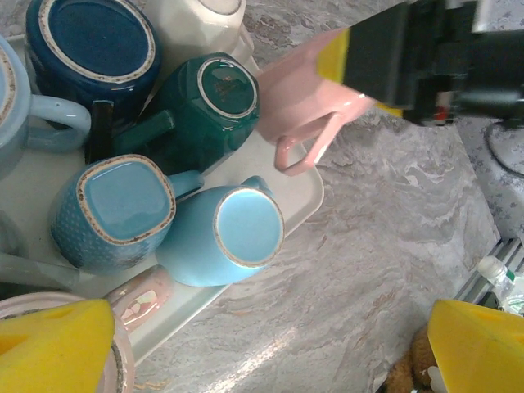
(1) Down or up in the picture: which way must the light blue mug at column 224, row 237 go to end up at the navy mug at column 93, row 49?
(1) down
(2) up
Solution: 2
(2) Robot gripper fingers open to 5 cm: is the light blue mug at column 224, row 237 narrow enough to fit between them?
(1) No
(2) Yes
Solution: 1
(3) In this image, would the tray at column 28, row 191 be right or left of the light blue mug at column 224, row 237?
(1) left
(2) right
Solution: 1
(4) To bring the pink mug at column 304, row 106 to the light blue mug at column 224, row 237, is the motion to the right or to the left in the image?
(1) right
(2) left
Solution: 2
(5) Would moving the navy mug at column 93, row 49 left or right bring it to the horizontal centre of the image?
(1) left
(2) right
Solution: 2
